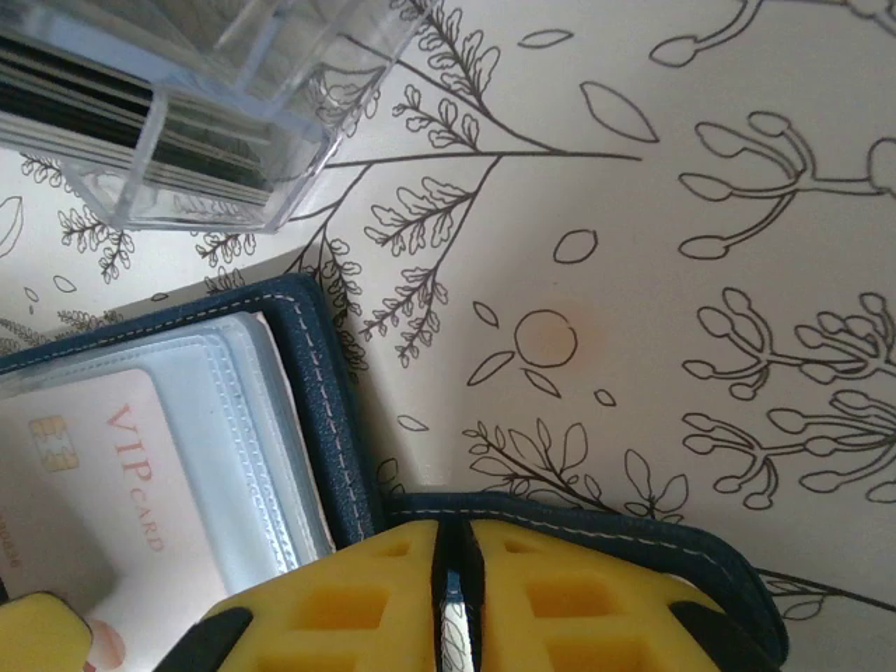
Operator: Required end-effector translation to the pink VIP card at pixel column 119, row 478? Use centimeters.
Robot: 6.7 cm left, then 0.0 cm up, then 1.7 cm forward
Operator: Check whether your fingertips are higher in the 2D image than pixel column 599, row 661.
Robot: yes
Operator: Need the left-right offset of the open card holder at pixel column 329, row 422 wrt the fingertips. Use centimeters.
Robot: 2.1 cm left
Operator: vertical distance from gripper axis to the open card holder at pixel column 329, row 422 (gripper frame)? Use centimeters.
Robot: 2.1 cm up
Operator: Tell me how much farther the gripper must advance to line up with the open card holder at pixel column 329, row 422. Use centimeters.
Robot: around 0.6 cm
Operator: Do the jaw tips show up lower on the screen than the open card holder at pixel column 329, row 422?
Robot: yes
